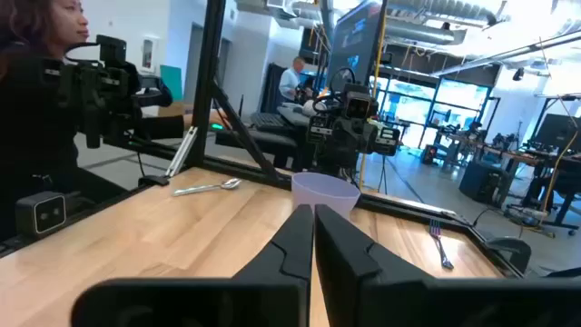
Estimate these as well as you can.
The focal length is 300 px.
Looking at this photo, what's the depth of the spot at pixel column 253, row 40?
roughly 523.3 cm

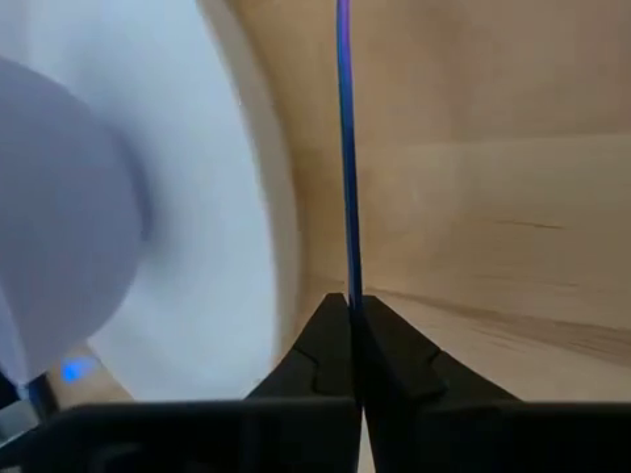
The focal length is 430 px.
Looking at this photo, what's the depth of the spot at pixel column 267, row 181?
roughly 13.2 cm

